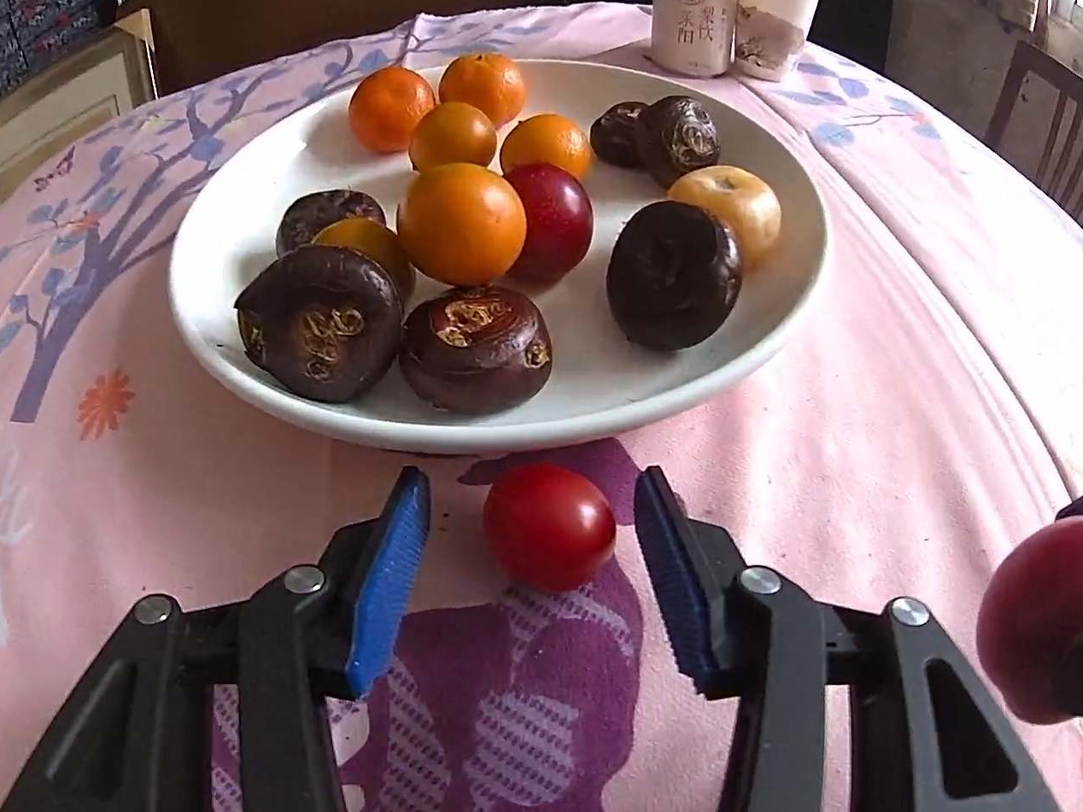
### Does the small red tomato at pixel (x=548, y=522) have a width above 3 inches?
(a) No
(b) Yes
(a)

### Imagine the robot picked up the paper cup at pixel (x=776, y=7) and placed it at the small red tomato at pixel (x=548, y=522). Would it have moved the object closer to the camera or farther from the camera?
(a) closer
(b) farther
(a)

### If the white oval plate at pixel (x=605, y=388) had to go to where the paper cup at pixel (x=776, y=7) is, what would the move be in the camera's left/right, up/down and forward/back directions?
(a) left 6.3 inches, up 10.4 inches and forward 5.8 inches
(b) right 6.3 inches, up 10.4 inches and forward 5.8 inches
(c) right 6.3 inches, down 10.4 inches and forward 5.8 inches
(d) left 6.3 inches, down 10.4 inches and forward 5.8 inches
(b)

